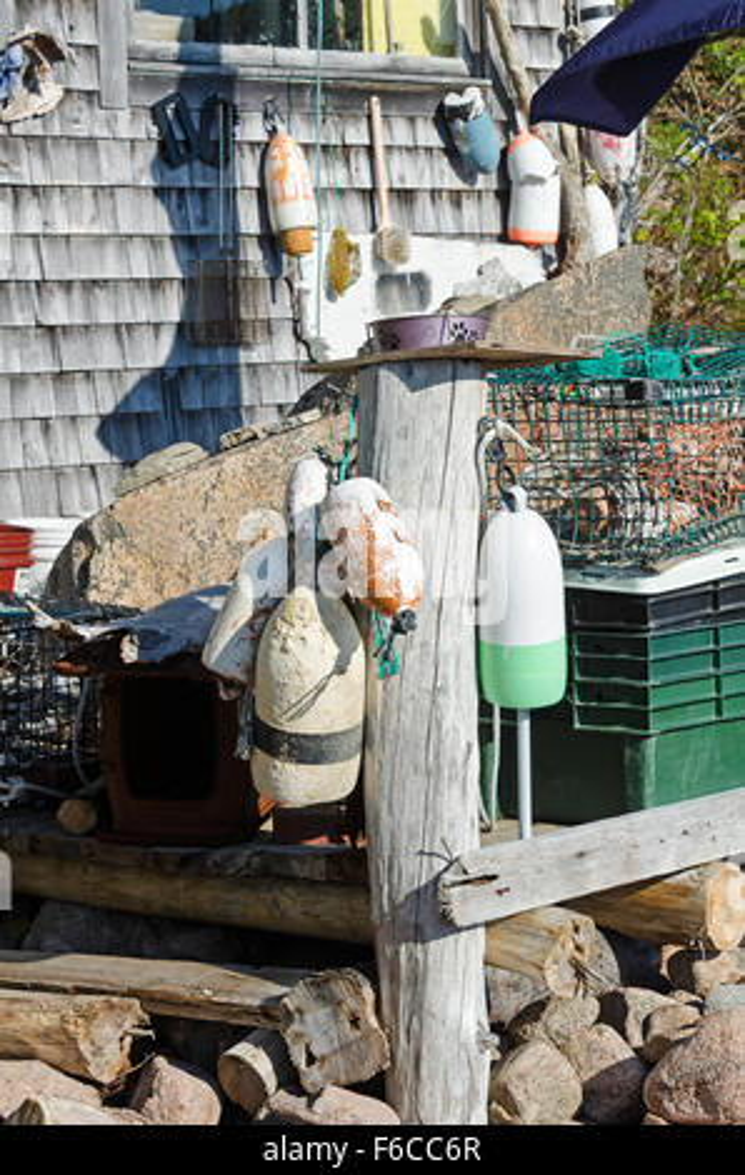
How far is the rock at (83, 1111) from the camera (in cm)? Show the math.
Endpoints: (2, 1119), (146, 1119)
Actual size ~ 29.2 cm
Apparent size = 146 - 2 = 144 px
Focal length ~ 1550 px
Distance = focal length * actual size / apparent size = 1550 * 29.2 / 144 = 314.3 cm
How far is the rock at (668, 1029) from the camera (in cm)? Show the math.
Endpoints: (642, 1055), (698, 1008)
Actual size ~ 18.0 cm
Apparent size = sqrt((698 - 642)**2 + (1055 - 1008)**2) = 73 px
Distance = focal length * actual size / apparent size = 1550 * 18.0 / 73 = 382.2 cm
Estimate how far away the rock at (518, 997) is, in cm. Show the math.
Endpoints: (486, 993), (547, 993)
Actual size ~ 15.2 cm
Apparent size = 547 - 486 = 61 px
Distance = focal length * actual size / apparent size = 1550 * 15.2 / 61 = 386.2 cm
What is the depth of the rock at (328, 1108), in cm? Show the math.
Endpoints: (257, 1117), (398, 1117)
Actual size ~ 30.5 cm
Apparent size = 398 - 257 = 141 px
Distance = focal length * actual size / apparent size = 1550 * 30.5 / 141 = 335.3 cm
